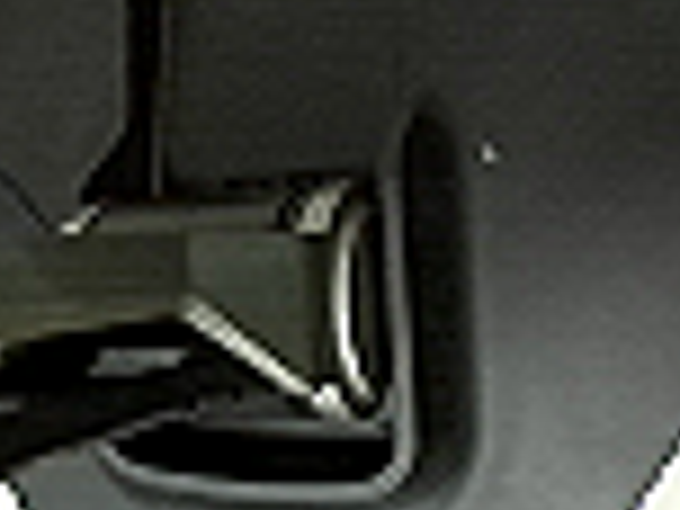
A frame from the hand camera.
Tell me the distance from the viewpoint to point [398, 156]. Measure in cm. Digits only.
40.6
Give me the direct distance from point [102, 496] to point [201, 442]. Measure in cm. Digits only.
8.0
Which would the camera see as farther away: point [559, 192] or point [102, 496]?
point [102, 496]
